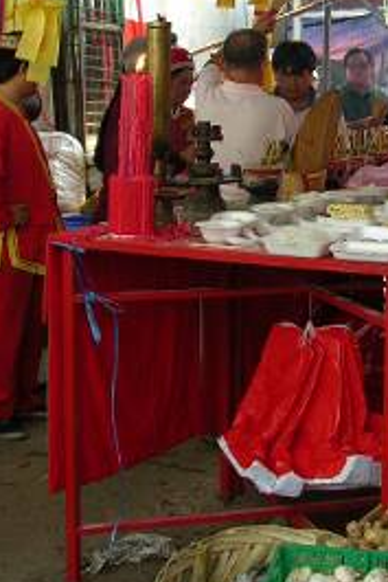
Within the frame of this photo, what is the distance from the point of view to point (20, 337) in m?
5.30

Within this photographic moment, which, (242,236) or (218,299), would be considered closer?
(242,236)

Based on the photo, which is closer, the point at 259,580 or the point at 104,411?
the point at 259,580

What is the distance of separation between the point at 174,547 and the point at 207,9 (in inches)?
375

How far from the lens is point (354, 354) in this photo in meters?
3.51

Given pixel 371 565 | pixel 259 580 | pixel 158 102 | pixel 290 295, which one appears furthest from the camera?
pixel 290 295

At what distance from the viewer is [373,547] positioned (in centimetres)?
244

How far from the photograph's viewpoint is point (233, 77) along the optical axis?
4647mm

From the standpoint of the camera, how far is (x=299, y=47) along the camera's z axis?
5.60 metres

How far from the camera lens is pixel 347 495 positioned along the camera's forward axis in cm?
423

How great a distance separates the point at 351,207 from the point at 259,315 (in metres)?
0.93

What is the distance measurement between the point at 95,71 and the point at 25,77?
4408 millimetres

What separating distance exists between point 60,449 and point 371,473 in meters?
1.00

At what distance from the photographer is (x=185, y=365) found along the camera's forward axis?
162 inches

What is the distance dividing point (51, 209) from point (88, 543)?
1.81 metres

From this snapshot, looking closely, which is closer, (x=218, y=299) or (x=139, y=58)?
(x=218, y=299)

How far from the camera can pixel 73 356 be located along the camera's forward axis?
11.5ft

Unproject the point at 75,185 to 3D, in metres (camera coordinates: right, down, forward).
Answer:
(-0.77, -0.69, 7.24)

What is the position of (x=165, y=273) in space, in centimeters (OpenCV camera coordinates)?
(-10, -7, 402)

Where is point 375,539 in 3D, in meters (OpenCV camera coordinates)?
(0.40, 0.54, 2.45)

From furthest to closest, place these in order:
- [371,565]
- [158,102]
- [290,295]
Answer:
[290,295], [158,102], [371,565]

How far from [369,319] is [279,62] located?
2.69 m

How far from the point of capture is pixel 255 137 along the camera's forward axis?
4589mm
